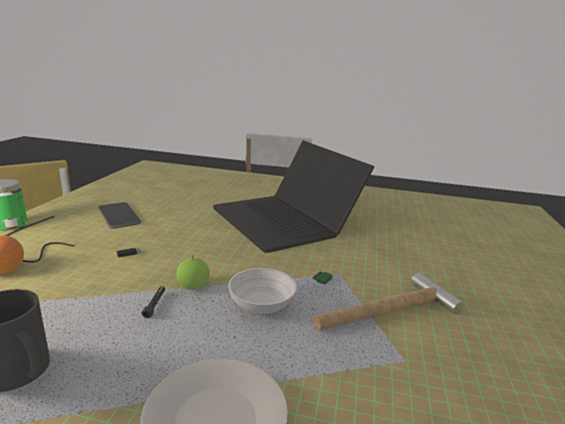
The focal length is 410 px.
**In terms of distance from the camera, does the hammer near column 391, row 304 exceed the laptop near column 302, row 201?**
no

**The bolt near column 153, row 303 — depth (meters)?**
0.702m

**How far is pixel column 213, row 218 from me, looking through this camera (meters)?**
1.100m

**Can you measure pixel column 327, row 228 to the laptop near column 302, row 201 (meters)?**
0.143m

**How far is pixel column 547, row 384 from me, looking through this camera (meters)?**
0.593m

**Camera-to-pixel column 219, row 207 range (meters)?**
1.149m

